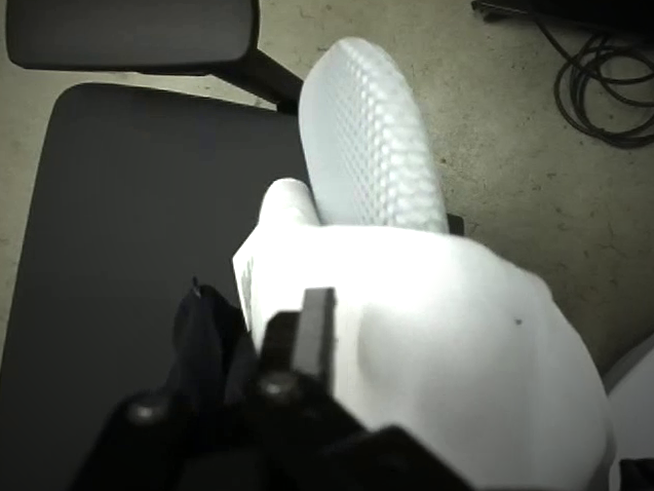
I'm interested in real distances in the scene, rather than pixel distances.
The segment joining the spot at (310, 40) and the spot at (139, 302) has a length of 64.9 cm.
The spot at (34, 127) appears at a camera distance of 135.3 cm.
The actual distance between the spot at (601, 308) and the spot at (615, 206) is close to 16.1 cm.
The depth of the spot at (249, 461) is 11.3 cm.
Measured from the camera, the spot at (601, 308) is 116.1 cm away.
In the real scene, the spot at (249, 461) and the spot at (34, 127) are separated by 136.0 cm, point to point.
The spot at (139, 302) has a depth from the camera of 79.8 cm.
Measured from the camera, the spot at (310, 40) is 127.5 cm away.
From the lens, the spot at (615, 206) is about 116.1 cm away.
